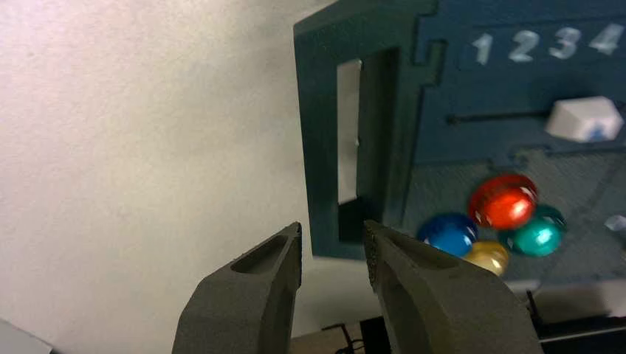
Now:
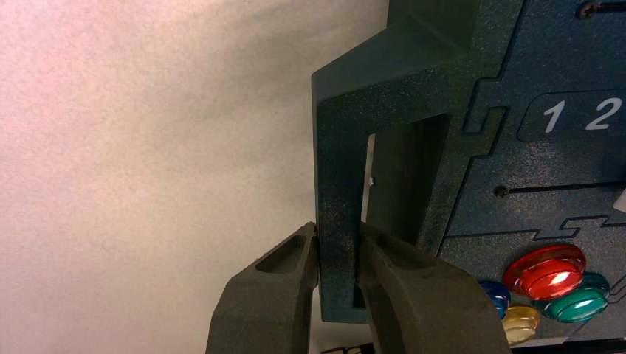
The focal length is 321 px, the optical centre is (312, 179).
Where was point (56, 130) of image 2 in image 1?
[86, 105]
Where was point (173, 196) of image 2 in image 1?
[184, 164]
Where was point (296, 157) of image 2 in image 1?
[290, 125]
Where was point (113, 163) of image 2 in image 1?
[133, 134]
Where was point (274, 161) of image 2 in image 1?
[271, 129]
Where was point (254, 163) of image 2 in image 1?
[254, 131]
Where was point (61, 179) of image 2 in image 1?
[89, 150]
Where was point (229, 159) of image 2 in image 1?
[232, 128]
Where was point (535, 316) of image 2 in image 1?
[503, 251]
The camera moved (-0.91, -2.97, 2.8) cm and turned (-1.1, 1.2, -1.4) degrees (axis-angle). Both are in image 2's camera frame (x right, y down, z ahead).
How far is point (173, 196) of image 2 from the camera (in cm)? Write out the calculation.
Match in image 1: (184, 164)
Lens distortion: small
With the camera's turn undone = (184, 164) rotated by (1.1, -1.2, 1.4) degrees = (176, 154)
Parallax in y = 154 − 196 = -42 px
Pixels from centre = 154 − 179 = -25 px
Depth = (focal length × move down − pixels from centre × move ahead) / parallax = (321 × (-2.97) − (-25) × 2.8) / (-42) = (-953.37 − (-70)) / (-42) = -883.37 / (-42) = 21.0 cm
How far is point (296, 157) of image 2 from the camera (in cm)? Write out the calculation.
Match in image 1: (290, 125)
Lens distortion: small
With the camera's turn undone = (290, 125) rotated by (1.1, -1.2, 1.4) degrees = (285, 118)
Parallax in y = 118 − 157 = -39 px
Pixels from centre = 118 − 179 = -61 px
Depth = (focal length × move down − pixels from centre × move ahead) / parallax = (321 × (-2.97) − (-61) × 2.8) / (-39) = (-953.37 − (-170.8)) / (-39) = -782.57 / (-39) = 20.1 cm
